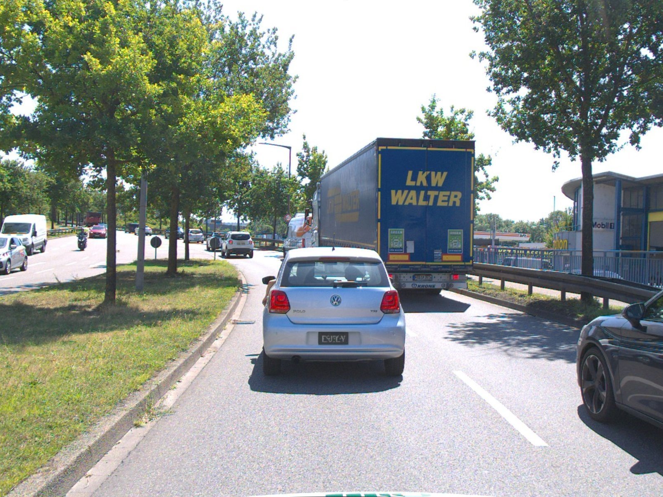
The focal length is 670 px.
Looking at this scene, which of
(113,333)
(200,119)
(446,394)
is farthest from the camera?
(200,119)

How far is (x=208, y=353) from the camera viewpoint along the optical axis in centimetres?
941

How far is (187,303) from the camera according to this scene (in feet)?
49.6

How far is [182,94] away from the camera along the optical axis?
13233mm

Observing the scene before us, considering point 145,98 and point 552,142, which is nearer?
point 145,98

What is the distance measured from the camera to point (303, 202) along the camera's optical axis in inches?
1997

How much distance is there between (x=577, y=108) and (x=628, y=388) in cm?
1004

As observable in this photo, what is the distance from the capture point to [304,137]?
50.5m

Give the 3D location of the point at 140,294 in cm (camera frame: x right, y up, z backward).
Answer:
(-511, -117, -1799)

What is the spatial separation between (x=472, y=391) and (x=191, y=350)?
12.0ft

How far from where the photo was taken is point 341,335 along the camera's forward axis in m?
7.26

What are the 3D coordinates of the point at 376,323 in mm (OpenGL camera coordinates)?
(492, -786, -7324)

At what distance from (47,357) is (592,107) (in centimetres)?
1122

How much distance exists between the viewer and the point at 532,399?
6.70 m

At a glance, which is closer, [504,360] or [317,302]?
[317,302]

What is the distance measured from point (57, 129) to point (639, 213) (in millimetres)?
33792

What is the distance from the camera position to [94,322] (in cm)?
1176

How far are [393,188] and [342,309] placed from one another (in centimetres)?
969

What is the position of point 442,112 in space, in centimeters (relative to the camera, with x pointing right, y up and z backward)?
(431, 506, -2592)

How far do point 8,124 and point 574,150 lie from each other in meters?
12.2

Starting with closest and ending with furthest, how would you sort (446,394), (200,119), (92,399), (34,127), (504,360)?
(92,399), (446,394), (504,360), (34,127), (200,119)

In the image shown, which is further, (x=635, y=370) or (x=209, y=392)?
(x=209, y=392)

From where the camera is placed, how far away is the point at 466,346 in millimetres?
10165
